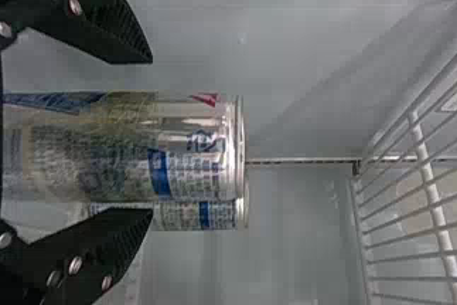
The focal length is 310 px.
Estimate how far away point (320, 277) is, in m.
0.389
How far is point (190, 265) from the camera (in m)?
0.391
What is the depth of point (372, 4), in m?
0.176
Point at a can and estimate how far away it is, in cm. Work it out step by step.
Pixel: (101, 146)
Endpoints: (123, 92), (123, 200)
Span in the image = 200 - 92 = 108 px
True span ≈ 4.8 cm
Depth = focal length · true span / span in the image = 310 · 4.8 / 108 = 13.8 cm
